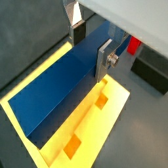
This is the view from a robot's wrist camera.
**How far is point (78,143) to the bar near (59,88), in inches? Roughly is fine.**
My estimate is 5 inches.

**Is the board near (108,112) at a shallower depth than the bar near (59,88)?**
No

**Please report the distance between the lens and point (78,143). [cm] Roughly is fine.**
Its depth is about 21 centimeters.

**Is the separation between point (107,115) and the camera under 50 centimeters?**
Yes

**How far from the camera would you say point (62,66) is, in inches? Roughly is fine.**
Depth: 5 inches.

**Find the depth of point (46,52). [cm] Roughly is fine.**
Approximately 40 centimeters.

